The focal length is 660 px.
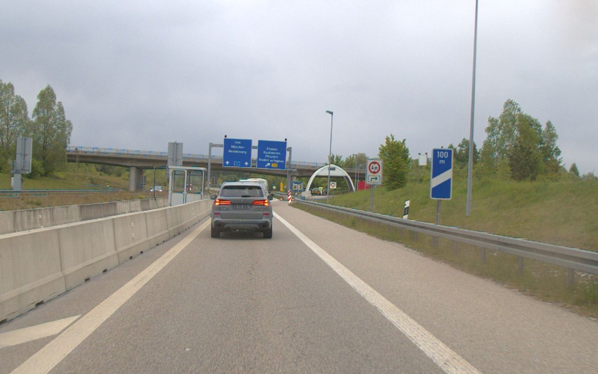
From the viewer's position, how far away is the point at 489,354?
21.0 feet

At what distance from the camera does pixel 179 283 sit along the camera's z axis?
10.7 m

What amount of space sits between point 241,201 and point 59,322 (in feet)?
41.4

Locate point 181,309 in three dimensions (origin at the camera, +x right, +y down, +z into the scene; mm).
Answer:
(-1521, 1503, 8438)

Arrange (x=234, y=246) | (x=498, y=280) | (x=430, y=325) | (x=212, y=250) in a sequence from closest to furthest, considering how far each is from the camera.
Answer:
(x=430, y=325), (x=498, y=280), (x=212, y=250), (x=234, y=246)

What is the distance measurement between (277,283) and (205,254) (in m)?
4.92

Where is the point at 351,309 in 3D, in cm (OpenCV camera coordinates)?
(68, 153, 862)

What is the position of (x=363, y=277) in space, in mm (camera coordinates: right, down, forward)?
(1152, 1549, 11883)

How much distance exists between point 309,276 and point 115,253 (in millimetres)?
3810

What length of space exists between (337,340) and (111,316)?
2844 millimetres

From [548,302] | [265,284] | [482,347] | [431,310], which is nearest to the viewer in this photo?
[482,347]

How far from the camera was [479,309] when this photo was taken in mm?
8894

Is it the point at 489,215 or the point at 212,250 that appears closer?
the point at 212,250

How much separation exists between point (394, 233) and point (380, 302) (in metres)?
13.7

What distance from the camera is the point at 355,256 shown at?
15.5 metres

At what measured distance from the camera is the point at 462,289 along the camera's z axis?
35.1 feet

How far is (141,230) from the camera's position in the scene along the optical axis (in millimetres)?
15481

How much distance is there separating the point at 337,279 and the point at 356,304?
261 cm

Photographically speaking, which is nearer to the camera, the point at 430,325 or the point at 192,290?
the point at 430,325

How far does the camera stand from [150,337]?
6.68 m

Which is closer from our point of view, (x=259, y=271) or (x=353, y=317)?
(x=353, y=317)

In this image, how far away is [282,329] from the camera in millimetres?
7204

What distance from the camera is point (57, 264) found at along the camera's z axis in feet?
30.2
